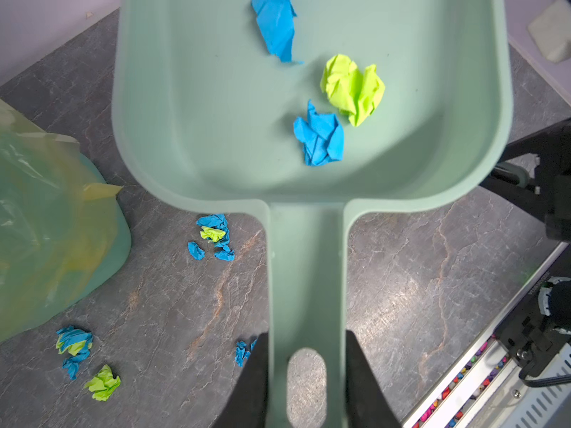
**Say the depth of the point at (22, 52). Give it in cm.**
38 centimeters

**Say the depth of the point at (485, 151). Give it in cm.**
8 centimeters

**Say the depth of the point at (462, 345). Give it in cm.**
32 centimeters

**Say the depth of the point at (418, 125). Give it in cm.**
12 centimeters

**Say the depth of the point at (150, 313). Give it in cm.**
34 centimeters

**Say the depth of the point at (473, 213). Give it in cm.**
34 centimeters

